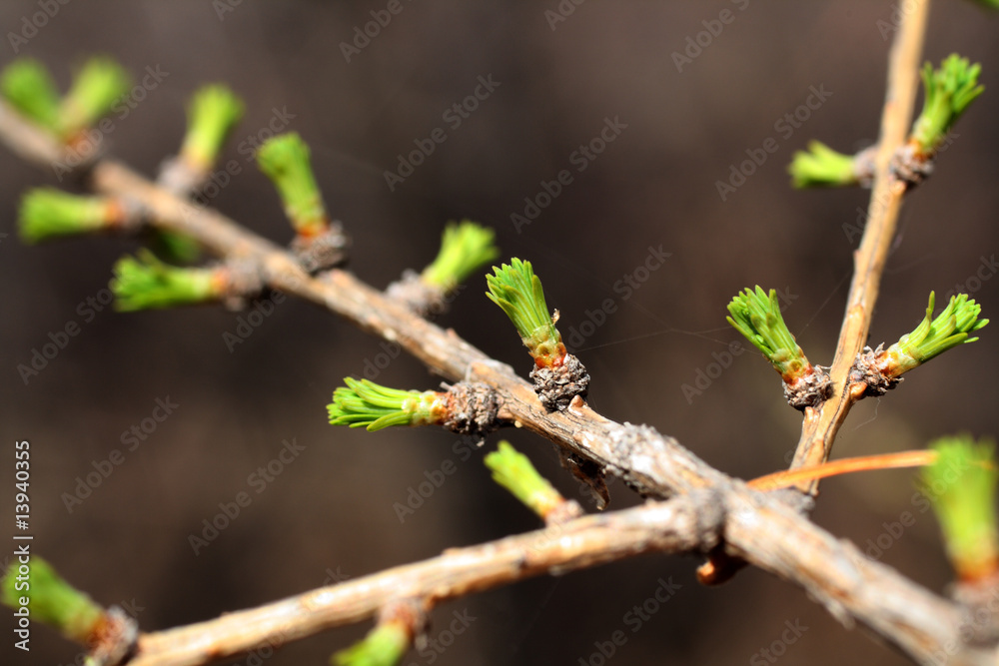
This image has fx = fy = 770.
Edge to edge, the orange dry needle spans 0.1 centimetres.
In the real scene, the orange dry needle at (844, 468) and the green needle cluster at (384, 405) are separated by 3.6 centimetres, point to point.
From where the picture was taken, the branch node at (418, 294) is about 8.2 centimetres away.
